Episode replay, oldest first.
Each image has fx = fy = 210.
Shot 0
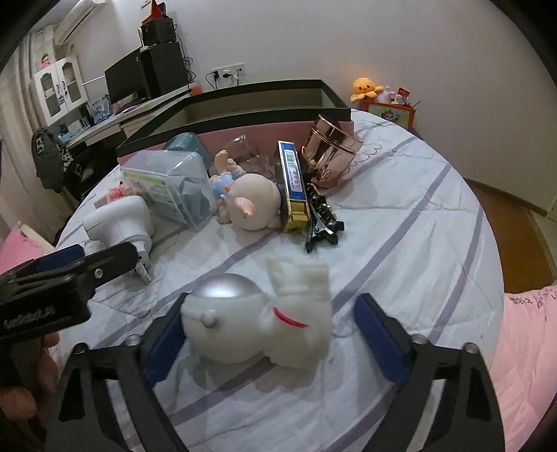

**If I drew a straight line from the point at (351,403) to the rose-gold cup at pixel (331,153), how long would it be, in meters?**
Close to 0.166m.

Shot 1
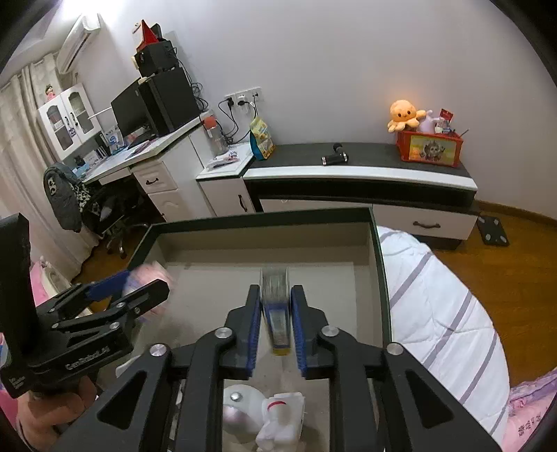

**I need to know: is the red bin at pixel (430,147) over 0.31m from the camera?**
yes

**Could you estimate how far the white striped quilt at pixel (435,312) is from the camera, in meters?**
That's 0.150m.

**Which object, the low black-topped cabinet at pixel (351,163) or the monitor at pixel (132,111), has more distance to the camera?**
The monitor, it's more distant.

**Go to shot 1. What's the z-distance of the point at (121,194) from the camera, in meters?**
1.468m from the camera.

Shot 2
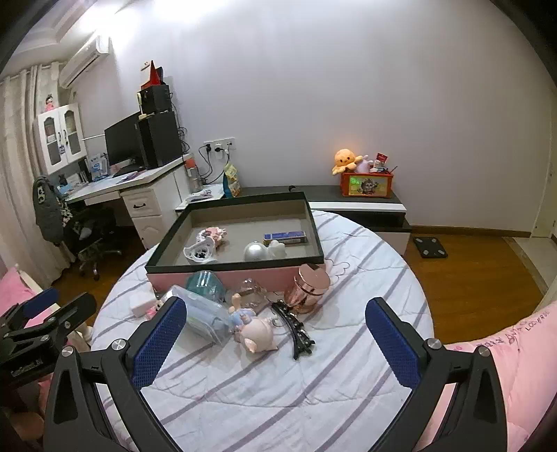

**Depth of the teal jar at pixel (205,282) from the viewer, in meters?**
Around 0.276m.

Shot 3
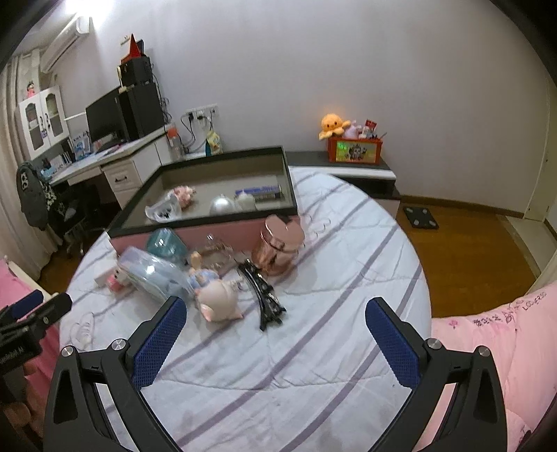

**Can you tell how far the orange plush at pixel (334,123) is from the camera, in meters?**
Roughly 1.085m from the viewpoint.

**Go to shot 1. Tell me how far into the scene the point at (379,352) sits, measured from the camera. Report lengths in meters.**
I'd estimate 0.063m.

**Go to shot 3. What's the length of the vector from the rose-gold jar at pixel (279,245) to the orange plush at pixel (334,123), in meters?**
Approximately 1.151m.

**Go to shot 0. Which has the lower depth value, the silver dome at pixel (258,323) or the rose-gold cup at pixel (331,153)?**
The closer one is the silver dome.

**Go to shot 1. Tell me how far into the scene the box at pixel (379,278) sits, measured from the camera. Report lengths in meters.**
Somewhere near 0.151m.

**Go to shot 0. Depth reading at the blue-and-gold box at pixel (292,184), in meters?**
It's 0.150m away.

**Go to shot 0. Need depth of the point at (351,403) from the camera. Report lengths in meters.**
It's about 0.074m away.

